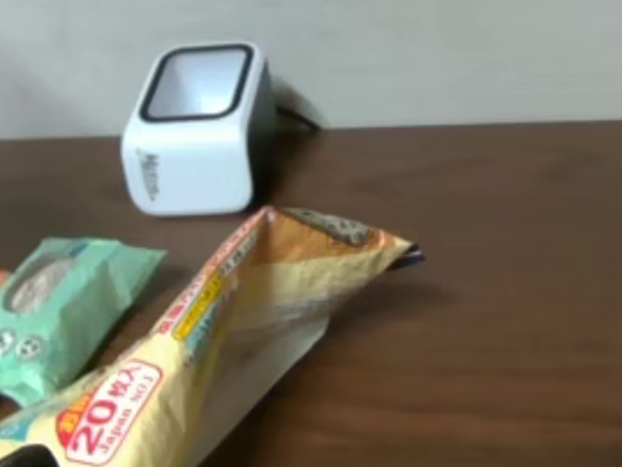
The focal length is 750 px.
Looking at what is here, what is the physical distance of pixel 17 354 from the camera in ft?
1.254

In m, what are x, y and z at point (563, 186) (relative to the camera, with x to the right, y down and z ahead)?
(0.172, -0.032, 0.493)

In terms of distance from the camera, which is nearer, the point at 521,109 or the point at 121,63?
the point at 521,109

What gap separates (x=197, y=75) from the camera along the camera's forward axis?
557 millimetres

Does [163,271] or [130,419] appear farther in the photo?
[163,271]

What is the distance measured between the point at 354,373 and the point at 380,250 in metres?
0.064

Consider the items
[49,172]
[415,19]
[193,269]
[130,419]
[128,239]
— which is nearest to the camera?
[130,419]

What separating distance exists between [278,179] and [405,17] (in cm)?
16.0

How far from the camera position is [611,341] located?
35.1cm

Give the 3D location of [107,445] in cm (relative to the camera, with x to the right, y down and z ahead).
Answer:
(-6.5, 6.9, 25.7)

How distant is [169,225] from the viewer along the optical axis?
536 millimetres

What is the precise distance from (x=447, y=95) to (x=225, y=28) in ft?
0.614

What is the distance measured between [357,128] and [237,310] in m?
0.346

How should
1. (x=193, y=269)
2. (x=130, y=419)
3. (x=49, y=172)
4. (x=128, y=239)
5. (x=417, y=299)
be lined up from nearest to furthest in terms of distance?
(x=130, y=419) < (x=417, y=299) < (x=193, y=269) < (x=128, y=239) < (x=49, y=172)

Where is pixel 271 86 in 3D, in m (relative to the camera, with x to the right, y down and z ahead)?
(-0.030, -0.122, 0.639)

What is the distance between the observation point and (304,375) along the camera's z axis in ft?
1.229

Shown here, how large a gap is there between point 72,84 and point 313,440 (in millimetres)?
463

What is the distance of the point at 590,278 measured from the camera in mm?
397

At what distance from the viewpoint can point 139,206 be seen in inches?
21.43

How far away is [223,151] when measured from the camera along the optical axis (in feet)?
1.672

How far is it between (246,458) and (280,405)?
0.033 metres

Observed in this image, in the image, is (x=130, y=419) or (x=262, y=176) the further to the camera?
(x=262, y=176)

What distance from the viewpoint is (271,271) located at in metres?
0.334
